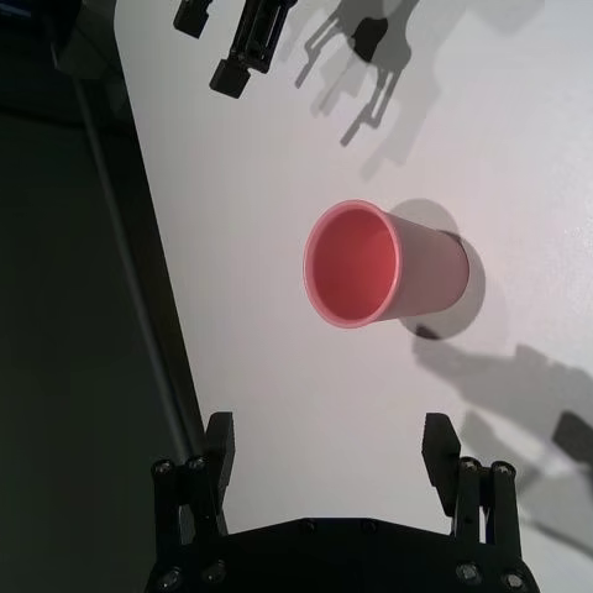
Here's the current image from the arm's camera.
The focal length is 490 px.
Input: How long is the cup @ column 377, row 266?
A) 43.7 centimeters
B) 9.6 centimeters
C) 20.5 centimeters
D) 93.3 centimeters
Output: B) 9.6 centimeters
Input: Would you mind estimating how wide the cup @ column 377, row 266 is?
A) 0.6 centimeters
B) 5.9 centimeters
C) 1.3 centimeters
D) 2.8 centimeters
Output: B) 5.9 centimeters
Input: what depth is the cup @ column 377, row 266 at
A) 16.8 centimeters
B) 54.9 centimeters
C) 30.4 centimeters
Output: C) 30.4 centimeters
